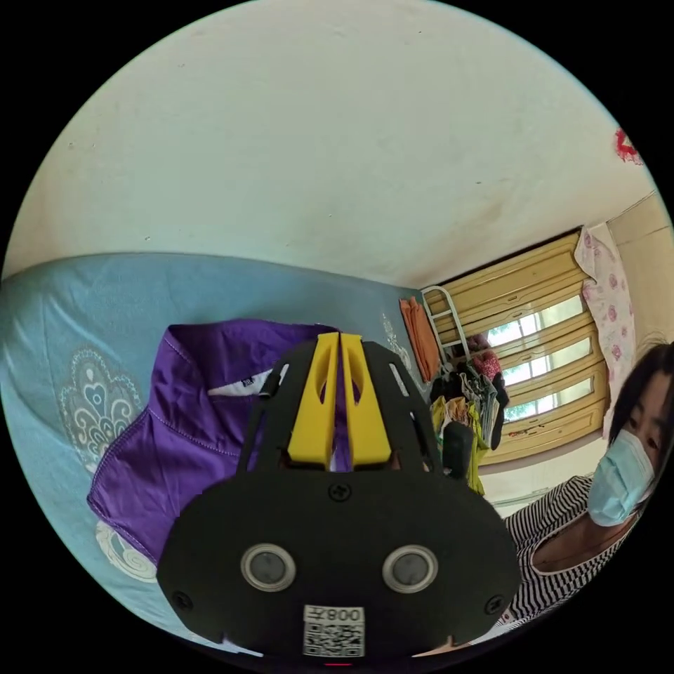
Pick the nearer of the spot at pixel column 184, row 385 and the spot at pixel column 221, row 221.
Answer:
spot at pixel column 184, row 385
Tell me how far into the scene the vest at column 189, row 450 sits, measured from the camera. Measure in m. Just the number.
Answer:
0.151
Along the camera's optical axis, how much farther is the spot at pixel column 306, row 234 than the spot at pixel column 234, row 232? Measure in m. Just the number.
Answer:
0.080
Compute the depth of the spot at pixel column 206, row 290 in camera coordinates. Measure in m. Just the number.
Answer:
0.230
